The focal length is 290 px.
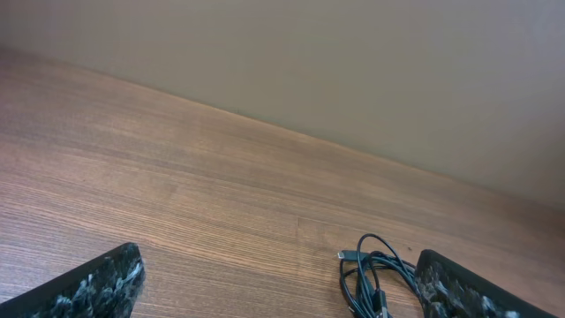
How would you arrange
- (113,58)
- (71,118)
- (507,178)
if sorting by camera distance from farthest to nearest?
(507,178) → (113,58) → (71,118)

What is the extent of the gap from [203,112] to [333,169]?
0.916ft

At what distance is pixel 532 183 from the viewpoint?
71.6 cm

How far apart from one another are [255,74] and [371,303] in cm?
45.8

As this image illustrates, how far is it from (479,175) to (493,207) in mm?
100

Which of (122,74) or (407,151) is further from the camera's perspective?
(407,151)

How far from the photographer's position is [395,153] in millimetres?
674

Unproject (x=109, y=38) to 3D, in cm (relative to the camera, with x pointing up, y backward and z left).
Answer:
(23.4, -54.7, 33.6)

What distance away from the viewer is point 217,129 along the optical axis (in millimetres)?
531

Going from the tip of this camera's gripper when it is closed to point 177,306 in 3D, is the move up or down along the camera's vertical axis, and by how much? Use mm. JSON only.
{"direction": "down", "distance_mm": 91}

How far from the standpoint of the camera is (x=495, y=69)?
1.884ft

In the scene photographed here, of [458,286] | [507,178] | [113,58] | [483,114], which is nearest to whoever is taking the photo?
[458,286]

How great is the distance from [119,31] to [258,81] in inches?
10.95

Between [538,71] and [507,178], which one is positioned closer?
[538,71]

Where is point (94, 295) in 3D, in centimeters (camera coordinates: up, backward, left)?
(-3.4, -7.2, 4.8)

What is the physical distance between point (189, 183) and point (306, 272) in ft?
0.616

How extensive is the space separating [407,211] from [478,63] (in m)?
0.341

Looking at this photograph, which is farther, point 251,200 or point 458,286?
point 251,200

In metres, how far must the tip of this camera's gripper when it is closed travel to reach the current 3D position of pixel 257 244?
0.243

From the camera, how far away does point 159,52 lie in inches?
22.08

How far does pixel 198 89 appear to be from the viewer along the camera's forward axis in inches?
23.60

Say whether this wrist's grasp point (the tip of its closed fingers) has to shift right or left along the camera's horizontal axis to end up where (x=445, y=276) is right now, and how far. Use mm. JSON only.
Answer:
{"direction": "right", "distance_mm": 46}

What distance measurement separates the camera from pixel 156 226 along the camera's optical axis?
30.4cm

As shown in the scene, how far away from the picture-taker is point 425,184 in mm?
617

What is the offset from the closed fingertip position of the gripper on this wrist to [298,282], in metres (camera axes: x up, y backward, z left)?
(-0.096, -0.207, -0.018)

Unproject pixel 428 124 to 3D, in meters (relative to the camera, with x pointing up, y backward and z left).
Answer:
(0.078, -0.637, -0.325)

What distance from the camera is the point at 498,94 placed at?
0.601 meters
